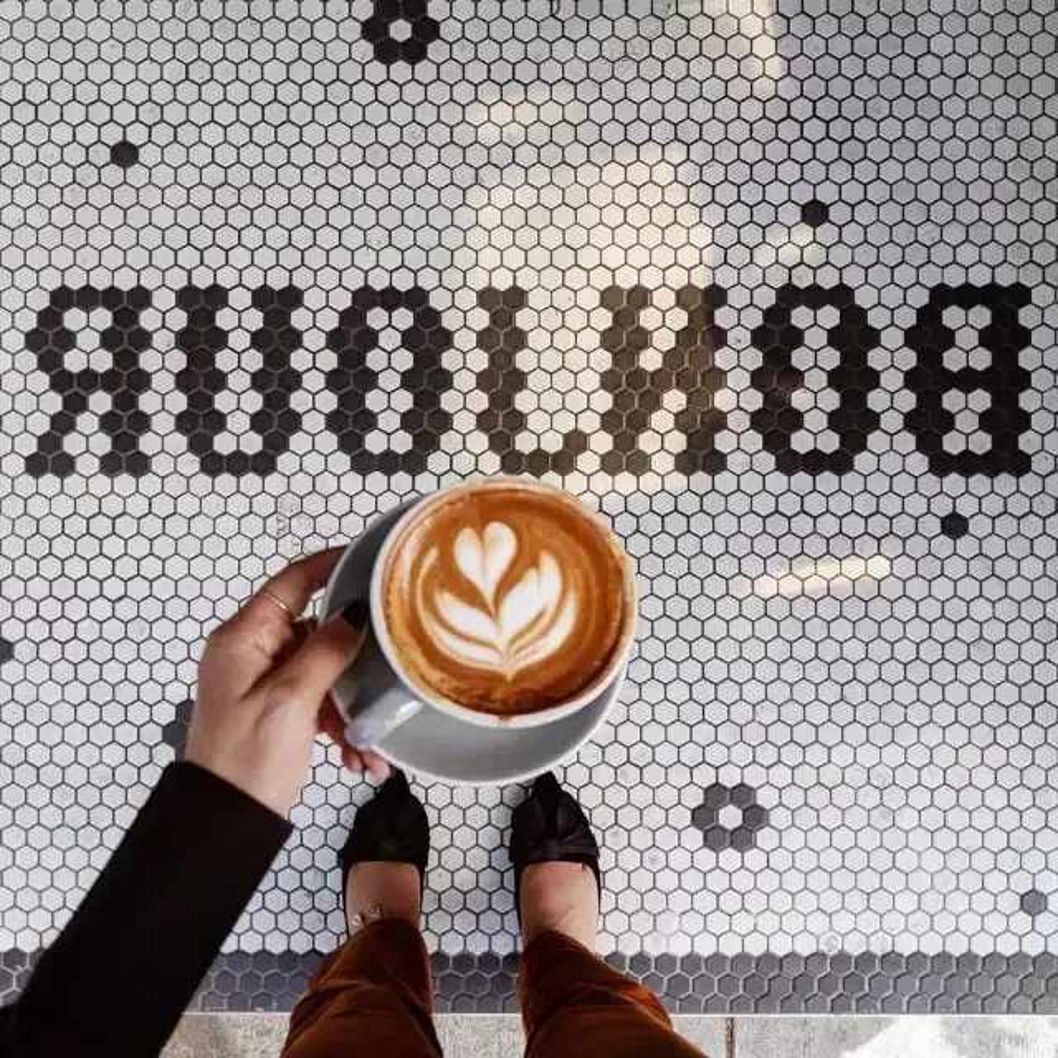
distance camera to the white coffee cup ... 61.8 cm.
depth at the white saucer ... 65.6 cm.
point [834, 199] range from camera ... 96.7 cm.
the white saucer seen at [448, 733] → point [265, 209] length ... 44.5 cm.
point [265, 209] range from camera ... 96.4 cm.
camera range to point [751, 782] ... 96.2 cm.
distance camera to point [878, 414] ... 96.2 cm.
